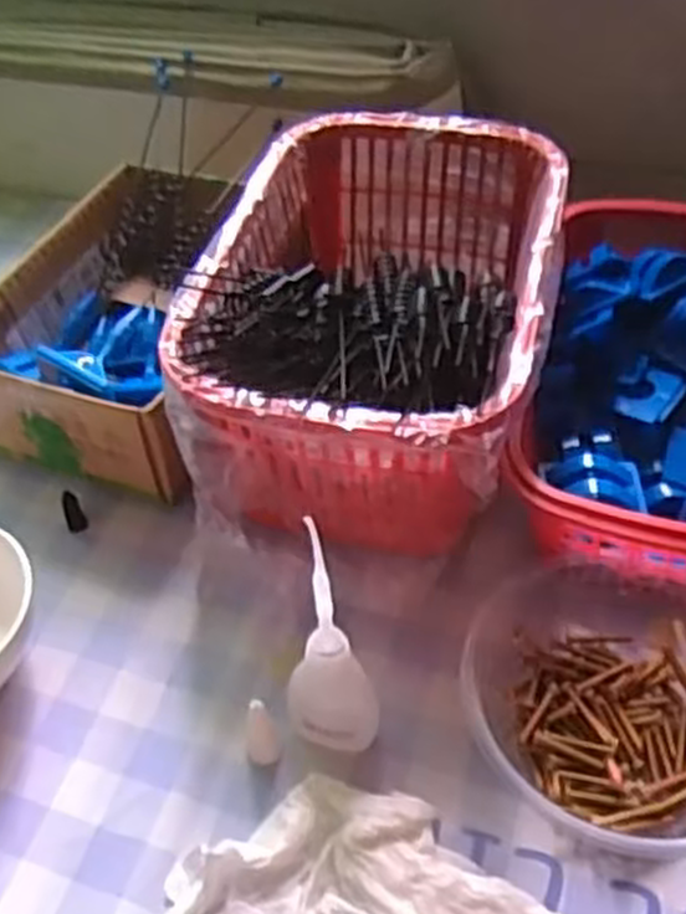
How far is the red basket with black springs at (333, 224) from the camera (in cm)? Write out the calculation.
Endpoints: (364, 113), (364, 548)
Physical span ≈ 21.7 cm
Span in the image = 548 − 113 = 435 px
Focal length ≈ 970 px
Distance = focal length × physical span / span in the image = 970 × 21.7 / 435 = 48.4 cm
